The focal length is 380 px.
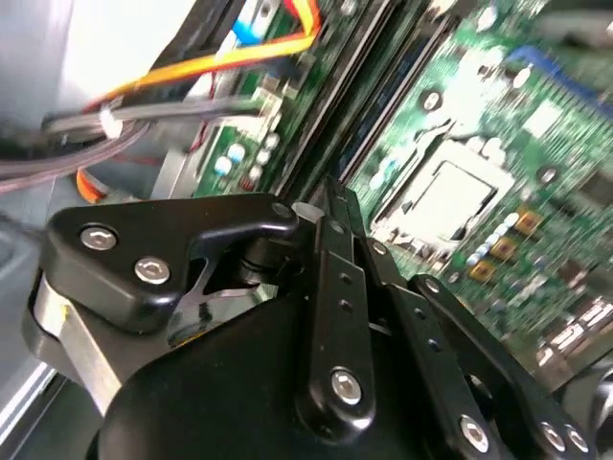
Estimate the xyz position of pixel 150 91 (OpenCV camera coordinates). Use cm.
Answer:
(-5.3, -4.7, 13.1)

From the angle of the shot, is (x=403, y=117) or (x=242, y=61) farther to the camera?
(x=403, y=117)

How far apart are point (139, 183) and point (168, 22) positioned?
8.6cm

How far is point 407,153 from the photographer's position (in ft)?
0.62

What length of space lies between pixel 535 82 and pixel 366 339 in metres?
0.16

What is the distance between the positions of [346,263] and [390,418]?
0.04m

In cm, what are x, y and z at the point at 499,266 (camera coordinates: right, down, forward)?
(11.4, 2.3, 22.1)

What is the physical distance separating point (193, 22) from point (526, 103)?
15.0 cm

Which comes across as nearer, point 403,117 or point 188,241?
point 188,241

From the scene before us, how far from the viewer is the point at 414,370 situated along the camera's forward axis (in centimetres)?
7.9

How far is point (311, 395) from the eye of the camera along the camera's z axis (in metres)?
0.06

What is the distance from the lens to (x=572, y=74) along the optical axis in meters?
0.15

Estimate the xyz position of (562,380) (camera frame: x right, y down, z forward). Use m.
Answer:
(0.140, 0.084, 0.204)

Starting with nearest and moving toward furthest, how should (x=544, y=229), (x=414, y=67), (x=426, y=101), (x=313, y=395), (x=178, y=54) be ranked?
1. (x=313, y=395)
2. (x=178, y=54)
3. (x=414, y=67)
4. (x=426, y=101)
5. (x=544, y=229)

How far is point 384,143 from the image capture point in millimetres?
187

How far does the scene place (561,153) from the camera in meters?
0.19

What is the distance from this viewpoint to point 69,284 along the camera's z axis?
7.1 centimetres

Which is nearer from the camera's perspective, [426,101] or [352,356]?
[352,356]

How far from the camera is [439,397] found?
7.1 cm

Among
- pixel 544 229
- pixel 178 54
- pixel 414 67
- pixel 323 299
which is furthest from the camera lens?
pixel 544 229

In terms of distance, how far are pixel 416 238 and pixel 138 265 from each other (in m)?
0.17

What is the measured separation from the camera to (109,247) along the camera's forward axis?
75 millimetres

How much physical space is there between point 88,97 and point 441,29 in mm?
176
